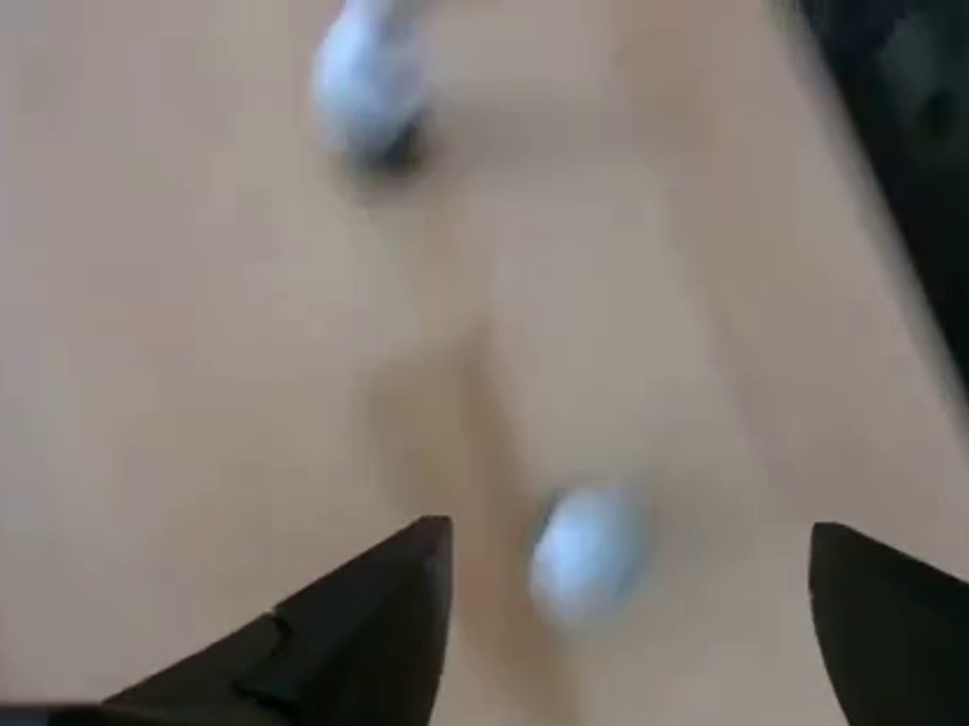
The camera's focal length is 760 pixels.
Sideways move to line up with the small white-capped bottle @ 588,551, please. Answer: 0.008 metres to the left
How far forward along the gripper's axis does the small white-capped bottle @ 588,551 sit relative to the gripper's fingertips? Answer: approximately 0.017 metres
